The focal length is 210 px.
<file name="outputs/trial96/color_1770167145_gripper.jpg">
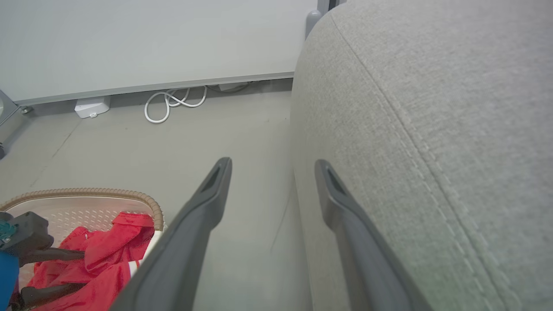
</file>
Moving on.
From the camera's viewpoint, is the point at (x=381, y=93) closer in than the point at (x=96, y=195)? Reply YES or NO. YES.
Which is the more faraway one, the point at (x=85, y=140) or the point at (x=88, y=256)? I'd go with the point at (x=85, y=140).
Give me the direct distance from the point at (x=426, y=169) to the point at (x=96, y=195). About 16.1 inches apart.
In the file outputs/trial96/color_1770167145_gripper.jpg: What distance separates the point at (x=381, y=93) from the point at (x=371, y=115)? Roughly 0.7 inches in a straight line.
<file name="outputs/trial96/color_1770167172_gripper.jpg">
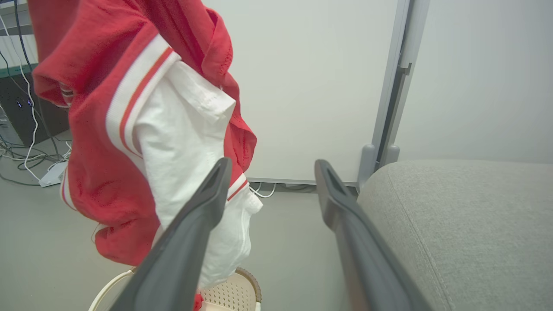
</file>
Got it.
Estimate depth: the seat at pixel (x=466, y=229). Around 10.2 inches.
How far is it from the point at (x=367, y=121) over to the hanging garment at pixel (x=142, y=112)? Roughly 27.1 inches.
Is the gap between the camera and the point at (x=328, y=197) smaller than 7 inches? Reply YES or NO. YES.
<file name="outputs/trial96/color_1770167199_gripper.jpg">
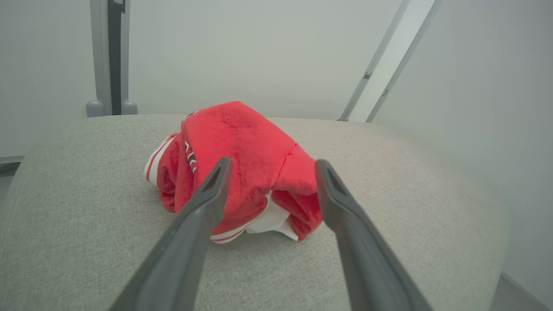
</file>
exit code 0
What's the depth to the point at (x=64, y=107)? About 20.6 inches.
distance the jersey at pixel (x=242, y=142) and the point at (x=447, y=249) Best guess: 13.5 inches.
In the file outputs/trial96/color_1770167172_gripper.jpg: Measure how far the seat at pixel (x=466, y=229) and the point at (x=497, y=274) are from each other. Looks like 2.5 inches.
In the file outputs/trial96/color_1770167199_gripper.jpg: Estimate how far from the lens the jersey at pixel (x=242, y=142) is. That's 6.6 inches.
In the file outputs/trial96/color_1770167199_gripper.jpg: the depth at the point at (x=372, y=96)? The depth is 45.2 inches.
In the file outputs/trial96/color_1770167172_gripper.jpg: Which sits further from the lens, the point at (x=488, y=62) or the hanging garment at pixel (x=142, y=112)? Looks like the point at (x=488, y=62).
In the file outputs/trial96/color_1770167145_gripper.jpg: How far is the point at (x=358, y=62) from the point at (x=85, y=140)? My estimate is 30.2 inches.
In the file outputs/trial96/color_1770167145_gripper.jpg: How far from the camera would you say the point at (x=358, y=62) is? I'd say 6.8 inches.
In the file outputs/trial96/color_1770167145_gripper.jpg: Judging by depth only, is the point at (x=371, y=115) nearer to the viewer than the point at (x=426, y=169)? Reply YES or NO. NO.
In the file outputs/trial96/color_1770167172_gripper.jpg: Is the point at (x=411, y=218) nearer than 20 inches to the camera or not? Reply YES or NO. YES.
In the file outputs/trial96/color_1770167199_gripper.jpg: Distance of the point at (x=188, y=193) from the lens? Approximately 6.8 inches.
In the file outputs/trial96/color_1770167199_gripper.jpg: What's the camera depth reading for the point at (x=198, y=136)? I'd estimate 6.8 inches.
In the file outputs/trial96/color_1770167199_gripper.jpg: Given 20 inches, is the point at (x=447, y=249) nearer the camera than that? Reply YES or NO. YES.
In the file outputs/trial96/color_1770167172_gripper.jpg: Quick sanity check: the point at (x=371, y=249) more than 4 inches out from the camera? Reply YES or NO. NO.
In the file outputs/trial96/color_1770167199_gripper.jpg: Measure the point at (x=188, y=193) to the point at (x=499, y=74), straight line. Roughly 40.1 inches in a straight line.
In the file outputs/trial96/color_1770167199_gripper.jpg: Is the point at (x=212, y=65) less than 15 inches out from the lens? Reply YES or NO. NO.
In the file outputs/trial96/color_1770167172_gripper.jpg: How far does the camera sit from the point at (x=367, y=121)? Its depth is about 27.2 inches.
